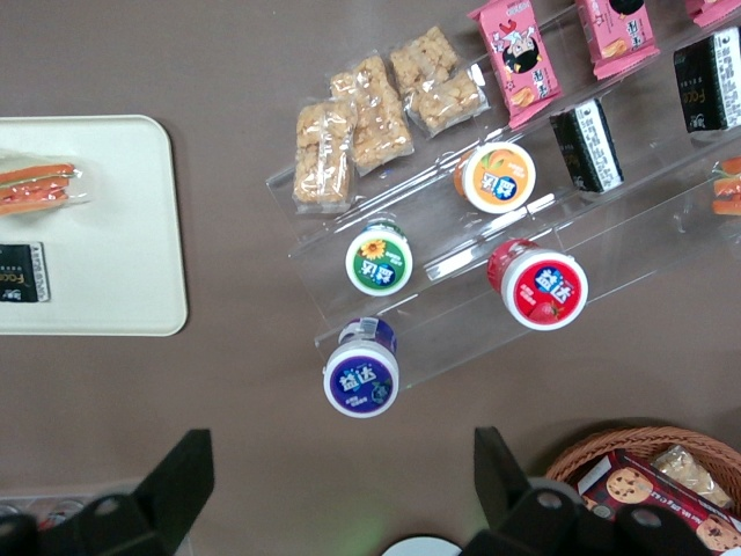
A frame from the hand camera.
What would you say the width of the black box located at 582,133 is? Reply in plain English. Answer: The black box located at 582,133 is roughly 4.1 cm across.
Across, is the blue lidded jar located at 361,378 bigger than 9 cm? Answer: no
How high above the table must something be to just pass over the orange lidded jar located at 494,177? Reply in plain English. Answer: Measured up from the table, the highest point of the orange lidded jar located at 494,177 is at 17.1 cm.
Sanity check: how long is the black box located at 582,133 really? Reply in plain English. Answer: The overall length of the black box located at 582,133 works out to 7.2 cm.
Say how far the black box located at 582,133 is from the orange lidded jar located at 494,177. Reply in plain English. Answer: The black box located at 582,133 and the orange lidded jar located at 494,177 are 8.7 cm apart.
